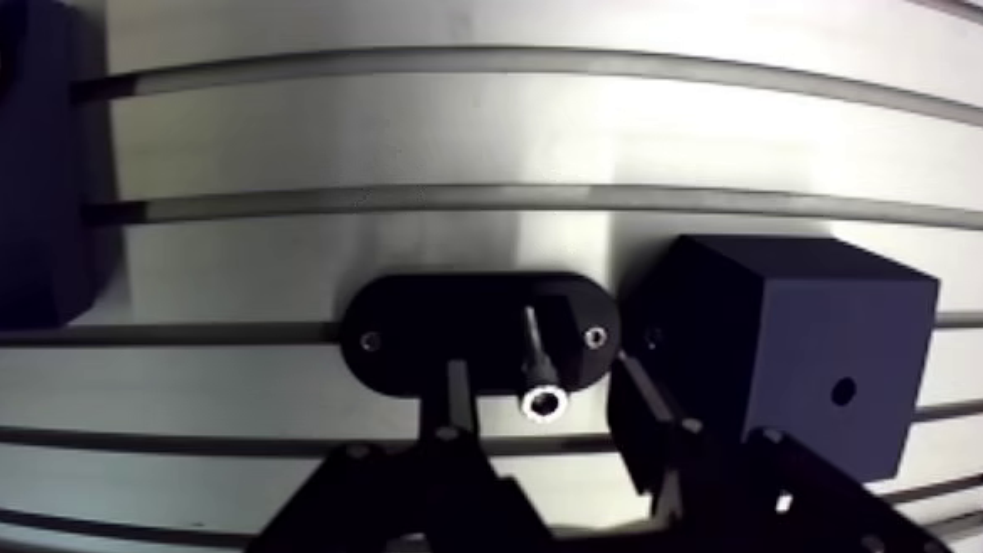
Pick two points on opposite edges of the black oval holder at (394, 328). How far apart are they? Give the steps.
Real size ~ 10.3 cm
Opposite edges: (339, 338), (618, 329)
Apparent size = sqrt((618 - 339)**2 + (338 - 329)**2) = 279 px
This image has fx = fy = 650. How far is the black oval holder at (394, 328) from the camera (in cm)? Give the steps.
Depth = focal length * real size / apparent size = 650 * 10.3 / 279 = 24.0 cm
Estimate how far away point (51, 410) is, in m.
0.255
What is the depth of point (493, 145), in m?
0.222
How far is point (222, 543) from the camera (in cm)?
27.7
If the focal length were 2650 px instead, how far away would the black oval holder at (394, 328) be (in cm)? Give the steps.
Depth = focal length * real size / apparent size = 2650 * 10.3 / 279 = 97.8 cm
